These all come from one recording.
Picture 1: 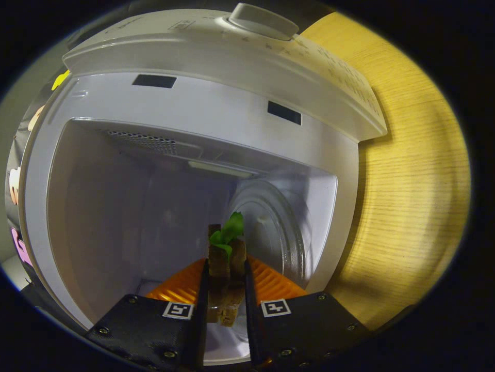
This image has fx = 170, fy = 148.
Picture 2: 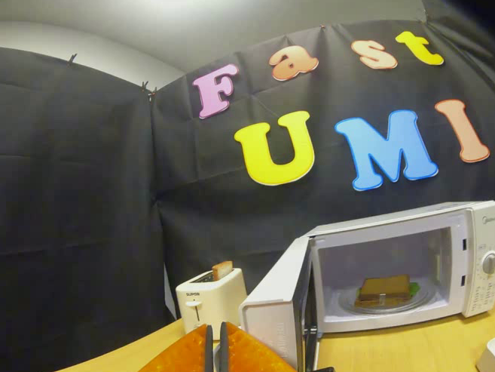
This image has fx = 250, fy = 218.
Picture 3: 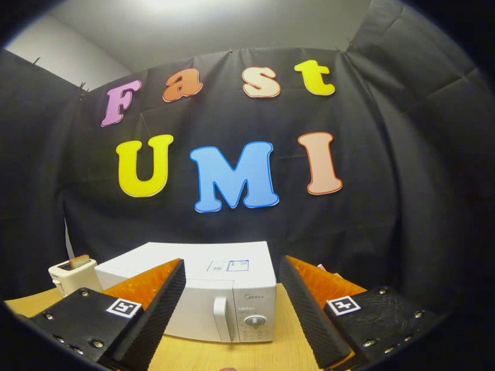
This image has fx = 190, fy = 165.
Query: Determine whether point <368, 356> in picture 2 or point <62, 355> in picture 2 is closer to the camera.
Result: point <368, 356> in picture 2
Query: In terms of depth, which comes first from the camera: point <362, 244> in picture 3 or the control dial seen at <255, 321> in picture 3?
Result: the control dial seen at <255, 321> in picture 3
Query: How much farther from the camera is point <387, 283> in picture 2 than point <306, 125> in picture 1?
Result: 33.4 cm
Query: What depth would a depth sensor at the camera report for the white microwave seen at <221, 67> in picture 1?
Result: around 6.3 cm
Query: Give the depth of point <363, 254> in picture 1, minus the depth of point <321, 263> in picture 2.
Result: -31.7 cm
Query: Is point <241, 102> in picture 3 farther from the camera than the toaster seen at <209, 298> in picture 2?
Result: yes
